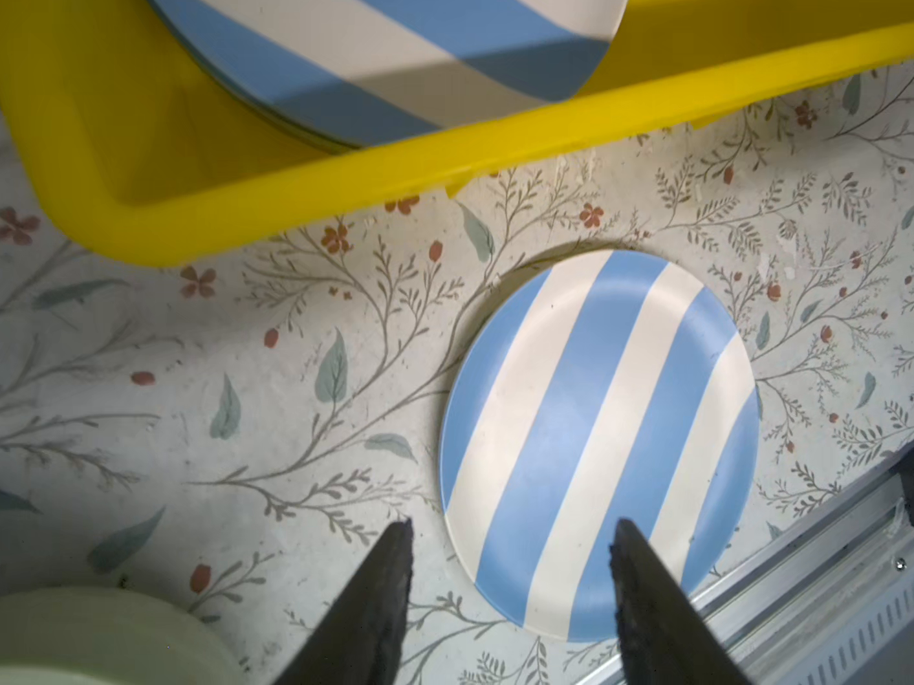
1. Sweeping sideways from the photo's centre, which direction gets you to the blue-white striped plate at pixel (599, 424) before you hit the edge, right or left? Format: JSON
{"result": "right"}
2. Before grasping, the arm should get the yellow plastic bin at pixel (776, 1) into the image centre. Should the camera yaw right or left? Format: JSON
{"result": "right"}
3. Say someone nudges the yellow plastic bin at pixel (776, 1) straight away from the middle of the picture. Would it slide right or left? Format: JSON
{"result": "right"}
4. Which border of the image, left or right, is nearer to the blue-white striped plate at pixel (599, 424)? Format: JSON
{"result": "right"}
